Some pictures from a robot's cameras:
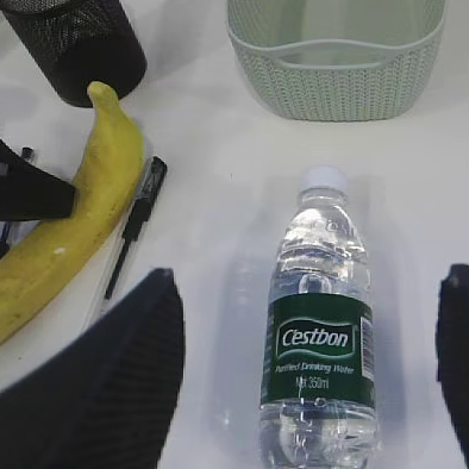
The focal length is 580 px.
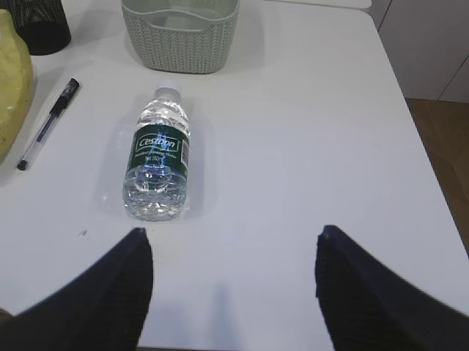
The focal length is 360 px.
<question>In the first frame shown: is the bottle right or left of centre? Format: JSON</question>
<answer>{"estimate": "right"}</answer>
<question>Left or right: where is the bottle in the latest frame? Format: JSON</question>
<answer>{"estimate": "left"}</answer>
